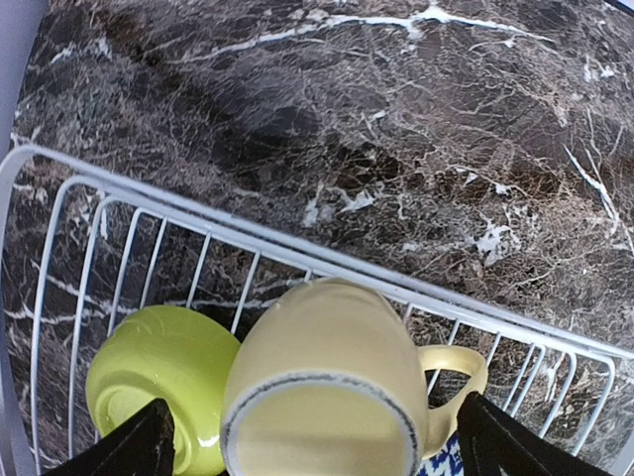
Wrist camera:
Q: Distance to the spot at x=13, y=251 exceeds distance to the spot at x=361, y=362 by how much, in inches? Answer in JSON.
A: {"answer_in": 5}
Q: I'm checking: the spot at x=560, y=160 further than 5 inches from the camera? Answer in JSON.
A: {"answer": true}
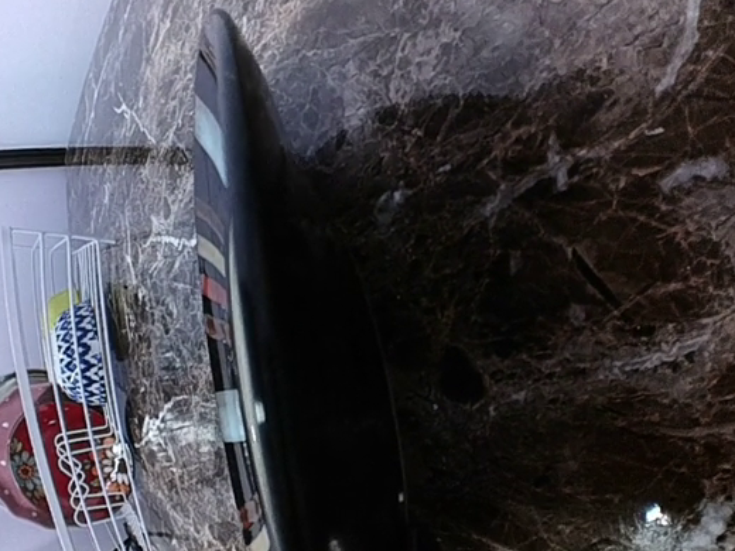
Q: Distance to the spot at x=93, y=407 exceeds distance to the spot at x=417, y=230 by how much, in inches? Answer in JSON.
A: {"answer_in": 13}
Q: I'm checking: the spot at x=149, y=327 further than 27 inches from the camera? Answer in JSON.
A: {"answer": false}
